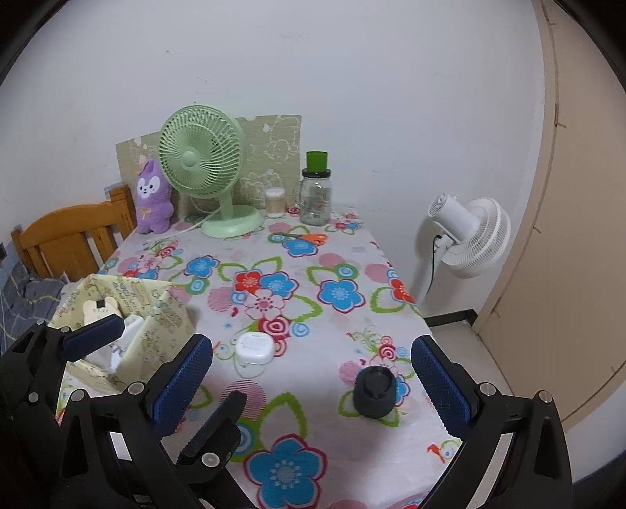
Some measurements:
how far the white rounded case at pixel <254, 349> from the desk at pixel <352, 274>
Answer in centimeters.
23.9 cm.

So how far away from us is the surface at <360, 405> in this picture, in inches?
9.7 in.

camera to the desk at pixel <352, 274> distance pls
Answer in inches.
17.8 in.

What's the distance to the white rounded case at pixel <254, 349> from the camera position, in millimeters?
290 mm.

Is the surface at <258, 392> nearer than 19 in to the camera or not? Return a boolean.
True

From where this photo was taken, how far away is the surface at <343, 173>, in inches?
27.0 in.

